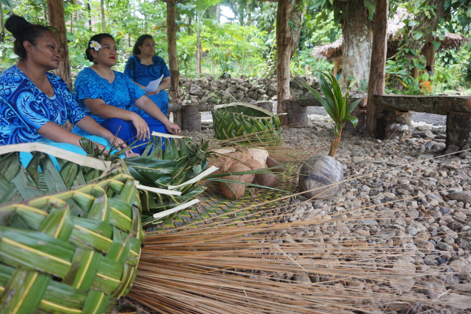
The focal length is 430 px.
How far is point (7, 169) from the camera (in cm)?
134.5
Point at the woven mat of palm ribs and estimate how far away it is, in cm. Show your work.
Pixel: (233, 208)
Edge pixels: (147, 230), (295, 188)
Apparent span = √((295 − 147)² + (230 − 188)²) = 154 px
True span ≈ 63.6 cm
Depth = focal length × true span ÷ apparent span = 430 × 63.6 ÷ 154 = 177.6 cm
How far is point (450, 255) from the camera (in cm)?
154.1
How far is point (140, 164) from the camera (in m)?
1.496
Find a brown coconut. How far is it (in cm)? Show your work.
Pixel: (232, 187)
Edge pixels: (217, 184), (244, 189)
Apparent span = √((244 − 217)² + (189 − 184)²) = 27 px
True span ≈ 12.6 cm
Depth = focal length × true span ÷ apparent span = 430 × 12.6 ÷ 27 = 200.7 cm
